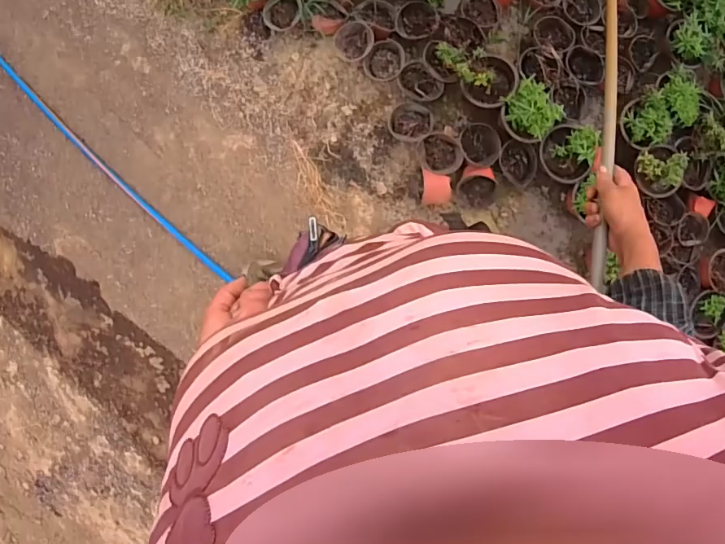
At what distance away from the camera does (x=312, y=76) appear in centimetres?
143.0

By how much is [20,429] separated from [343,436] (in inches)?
86.21

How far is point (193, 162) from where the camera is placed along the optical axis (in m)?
1.458

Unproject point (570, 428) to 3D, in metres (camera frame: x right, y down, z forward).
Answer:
(0.081, 0.064, 0.181)

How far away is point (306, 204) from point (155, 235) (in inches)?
19.97

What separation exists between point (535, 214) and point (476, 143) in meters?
0.275

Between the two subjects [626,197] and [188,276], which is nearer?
[626,197]

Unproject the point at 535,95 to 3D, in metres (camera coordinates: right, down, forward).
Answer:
(0.450, -0.463, 1.210)

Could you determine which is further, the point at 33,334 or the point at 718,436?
the point at 33,334

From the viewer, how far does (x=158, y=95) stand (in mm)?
1434

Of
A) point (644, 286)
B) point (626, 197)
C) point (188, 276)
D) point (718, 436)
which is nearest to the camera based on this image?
point (718, 436)

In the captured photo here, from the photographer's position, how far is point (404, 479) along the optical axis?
0.181 metres

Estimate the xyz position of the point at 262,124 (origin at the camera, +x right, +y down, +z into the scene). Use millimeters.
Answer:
(-305, -432, 1435)

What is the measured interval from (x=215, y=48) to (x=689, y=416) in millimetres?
1587

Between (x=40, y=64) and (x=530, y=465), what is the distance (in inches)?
77.85

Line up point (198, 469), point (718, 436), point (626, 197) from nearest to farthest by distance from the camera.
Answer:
point (718, 436) < point (198, 469) < point (626, 197)

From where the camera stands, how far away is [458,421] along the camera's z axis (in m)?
0.197

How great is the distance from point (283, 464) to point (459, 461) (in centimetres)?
7.6

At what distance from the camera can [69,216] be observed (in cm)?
152.8

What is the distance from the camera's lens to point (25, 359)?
1.635 metres

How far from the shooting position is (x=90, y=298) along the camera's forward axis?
1.578 meters

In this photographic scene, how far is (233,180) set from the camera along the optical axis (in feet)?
4.722

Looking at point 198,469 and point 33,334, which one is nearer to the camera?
point 198,469
